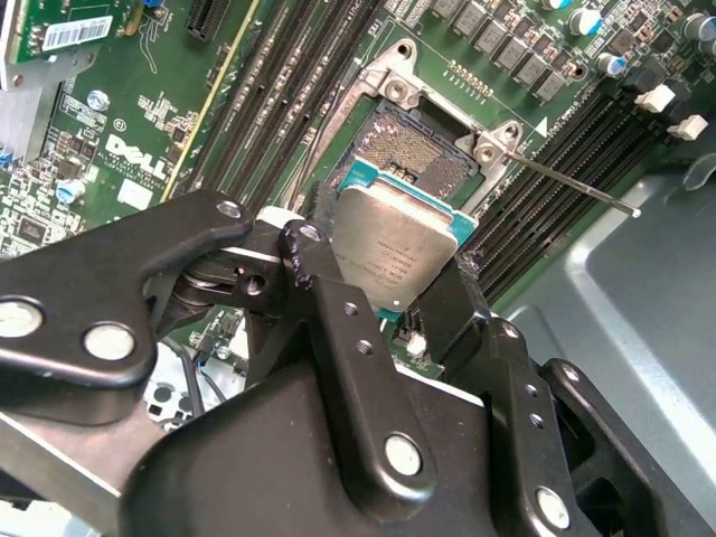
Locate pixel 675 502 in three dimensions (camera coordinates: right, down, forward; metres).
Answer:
(0.062, 0.046, 0.085)

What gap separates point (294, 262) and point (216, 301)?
0.02 metres

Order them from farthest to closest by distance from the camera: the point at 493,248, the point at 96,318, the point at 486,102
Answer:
the point at 493,248 → the point at 486,102 → the point at 96,318

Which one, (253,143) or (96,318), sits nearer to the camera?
(96,318)

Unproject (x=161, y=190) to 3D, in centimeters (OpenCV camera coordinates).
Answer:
(-8.8, -3.4, 19.9)

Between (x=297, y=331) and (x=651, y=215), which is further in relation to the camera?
(x=651, y=215)

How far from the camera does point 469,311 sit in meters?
0.13

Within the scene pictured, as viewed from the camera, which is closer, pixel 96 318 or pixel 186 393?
pixel 96 318

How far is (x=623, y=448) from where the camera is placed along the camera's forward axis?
0.304 ft

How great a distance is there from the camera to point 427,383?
0.09 m

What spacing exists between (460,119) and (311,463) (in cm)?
14.9

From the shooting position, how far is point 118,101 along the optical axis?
0.18m

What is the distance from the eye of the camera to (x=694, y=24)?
0.529 feet

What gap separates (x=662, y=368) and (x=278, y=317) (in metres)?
0.14

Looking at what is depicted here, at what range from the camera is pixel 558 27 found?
0.536ft

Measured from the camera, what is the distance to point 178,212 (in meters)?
0.09

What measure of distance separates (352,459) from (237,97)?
0.16m

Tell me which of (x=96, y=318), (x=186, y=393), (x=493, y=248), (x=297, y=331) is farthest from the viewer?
(x=186, y=393)

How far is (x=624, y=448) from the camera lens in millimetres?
93

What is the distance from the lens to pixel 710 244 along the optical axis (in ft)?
0.53

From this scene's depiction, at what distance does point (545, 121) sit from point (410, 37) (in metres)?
0.07

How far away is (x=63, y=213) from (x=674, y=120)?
0.26 m

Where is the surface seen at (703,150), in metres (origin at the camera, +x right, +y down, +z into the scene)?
(0.141, -0.047, 0.178)
